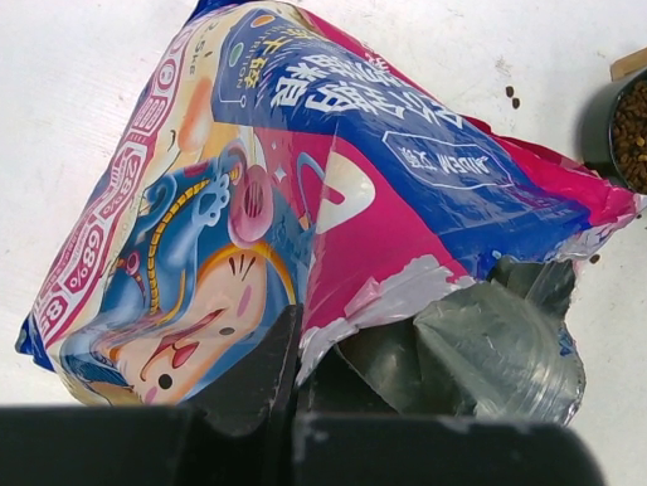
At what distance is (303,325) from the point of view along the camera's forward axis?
124mm

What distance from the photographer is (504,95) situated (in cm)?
46.4

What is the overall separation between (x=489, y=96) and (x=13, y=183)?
1.366 feet

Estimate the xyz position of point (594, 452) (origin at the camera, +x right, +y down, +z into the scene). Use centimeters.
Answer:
(27.4, 21.2, 48.6)

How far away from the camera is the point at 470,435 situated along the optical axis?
0.105ft

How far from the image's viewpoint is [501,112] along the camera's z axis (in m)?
0.464

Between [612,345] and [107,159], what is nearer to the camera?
[107,159]

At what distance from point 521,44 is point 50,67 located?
41.1 cm

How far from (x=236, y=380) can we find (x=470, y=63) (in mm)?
440

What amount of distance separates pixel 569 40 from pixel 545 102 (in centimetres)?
6.4

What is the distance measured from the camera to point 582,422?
1.586 ft

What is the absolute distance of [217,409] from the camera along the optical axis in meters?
0.075

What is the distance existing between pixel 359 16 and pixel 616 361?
1.361 ft

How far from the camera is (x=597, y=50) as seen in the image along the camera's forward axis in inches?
18.86

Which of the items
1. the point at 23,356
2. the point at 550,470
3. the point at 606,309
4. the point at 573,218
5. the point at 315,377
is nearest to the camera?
the point at 550,470

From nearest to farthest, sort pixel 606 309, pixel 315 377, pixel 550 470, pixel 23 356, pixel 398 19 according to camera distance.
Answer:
pixel 550 470, pixel 315 377, pixel 23 356, pixel 398 19, pixel 606 309

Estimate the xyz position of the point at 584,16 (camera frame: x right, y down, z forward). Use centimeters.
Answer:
(24.9, -21.5, 47.6)

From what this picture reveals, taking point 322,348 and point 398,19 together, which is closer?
point 322,348

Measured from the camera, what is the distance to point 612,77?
0.481m

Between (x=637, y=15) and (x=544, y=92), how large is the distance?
12.6 cm

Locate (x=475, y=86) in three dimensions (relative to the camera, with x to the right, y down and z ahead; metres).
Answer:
(0.139, -0.144, 0.459)

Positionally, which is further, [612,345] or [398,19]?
[612,345]

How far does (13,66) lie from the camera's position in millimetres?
394
